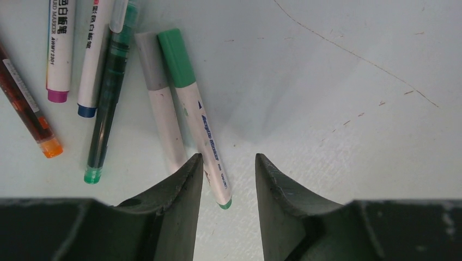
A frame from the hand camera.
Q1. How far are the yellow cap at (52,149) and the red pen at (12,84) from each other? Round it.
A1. 4 centimeters.

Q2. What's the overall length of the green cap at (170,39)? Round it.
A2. 3 centimeters.

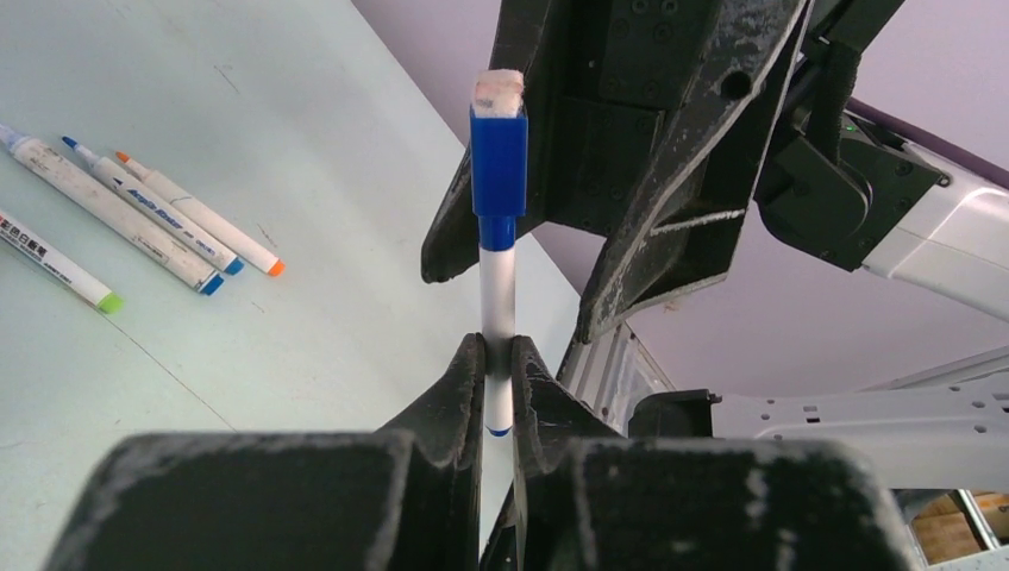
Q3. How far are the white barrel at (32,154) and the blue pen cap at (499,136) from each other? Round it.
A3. 29 centimeters.

